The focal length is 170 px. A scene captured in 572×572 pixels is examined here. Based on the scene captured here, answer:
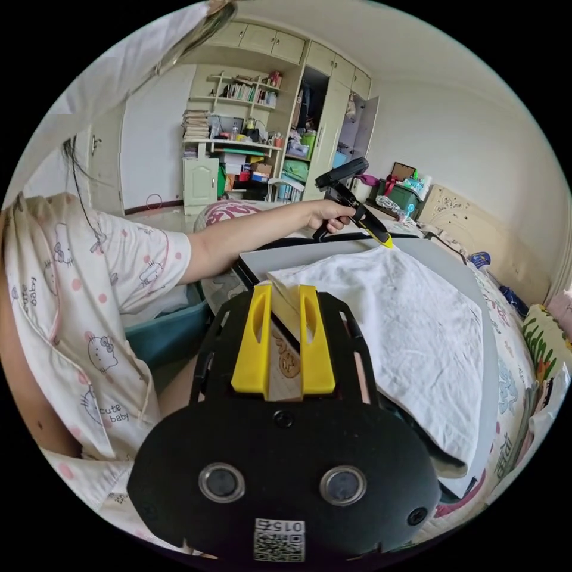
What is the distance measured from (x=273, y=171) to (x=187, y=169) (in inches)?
52.58

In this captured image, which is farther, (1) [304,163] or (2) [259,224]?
(1) [304,163]

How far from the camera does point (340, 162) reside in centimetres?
271.2

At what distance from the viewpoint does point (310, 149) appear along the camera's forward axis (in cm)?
230.0

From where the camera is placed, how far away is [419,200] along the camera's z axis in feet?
6.040

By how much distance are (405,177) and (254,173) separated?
97.02 inches

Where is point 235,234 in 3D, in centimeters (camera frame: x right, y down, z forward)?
(-9.1, -10.6, 29.6)

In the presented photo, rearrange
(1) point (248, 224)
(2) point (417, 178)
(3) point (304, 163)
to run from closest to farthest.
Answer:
(1) point (248, 224), (2) point (417, 178), (3) point (304, 163)

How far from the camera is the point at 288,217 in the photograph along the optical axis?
33.1cm

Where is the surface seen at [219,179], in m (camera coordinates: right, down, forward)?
(-1.004, -1.732, 2.164)

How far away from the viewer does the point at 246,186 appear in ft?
8.430

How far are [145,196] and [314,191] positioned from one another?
10.020 ft

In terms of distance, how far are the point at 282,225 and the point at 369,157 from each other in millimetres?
3558

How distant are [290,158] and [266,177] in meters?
0.577

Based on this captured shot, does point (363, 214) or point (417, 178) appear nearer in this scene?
point (363, 214)

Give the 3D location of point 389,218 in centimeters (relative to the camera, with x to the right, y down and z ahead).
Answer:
(139.5, -97.7, 188.8)

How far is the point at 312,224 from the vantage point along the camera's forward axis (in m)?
0.368

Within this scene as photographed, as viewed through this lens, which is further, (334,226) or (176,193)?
(176,193)

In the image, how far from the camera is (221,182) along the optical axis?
222.2cm

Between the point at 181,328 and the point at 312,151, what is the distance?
3.209 m

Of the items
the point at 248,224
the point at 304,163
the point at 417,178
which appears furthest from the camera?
the point at 304,163

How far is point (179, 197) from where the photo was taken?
2353mm

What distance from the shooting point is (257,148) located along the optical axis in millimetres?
2108
